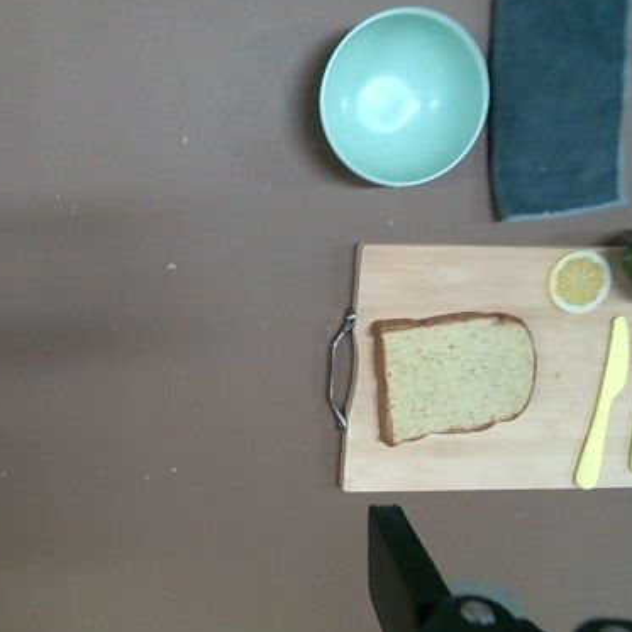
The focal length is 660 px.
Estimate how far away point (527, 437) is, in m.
0.623
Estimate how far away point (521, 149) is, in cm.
56.8
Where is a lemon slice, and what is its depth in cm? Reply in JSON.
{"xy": [580, 280], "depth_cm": 58.9}
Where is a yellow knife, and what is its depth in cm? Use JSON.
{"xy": [617, 361], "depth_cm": 61.1}
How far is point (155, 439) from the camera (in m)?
0.602
